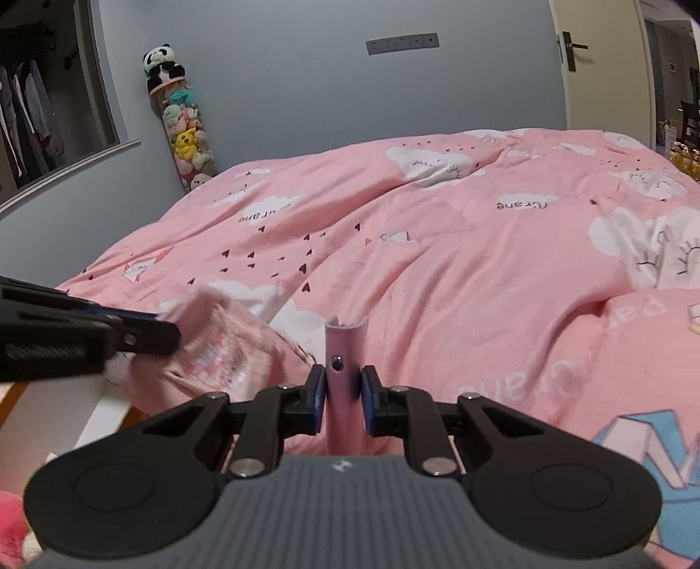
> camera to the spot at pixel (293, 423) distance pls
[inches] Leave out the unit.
3.6
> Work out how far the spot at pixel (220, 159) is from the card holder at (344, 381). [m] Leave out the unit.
2.343
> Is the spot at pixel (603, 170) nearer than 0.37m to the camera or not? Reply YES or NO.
NO
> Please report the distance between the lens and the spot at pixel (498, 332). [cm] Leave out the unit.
21.8
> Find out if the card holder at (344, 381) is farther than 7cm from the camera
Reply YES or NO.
YES
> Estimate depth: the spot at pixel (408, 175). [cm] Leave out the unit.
64.6
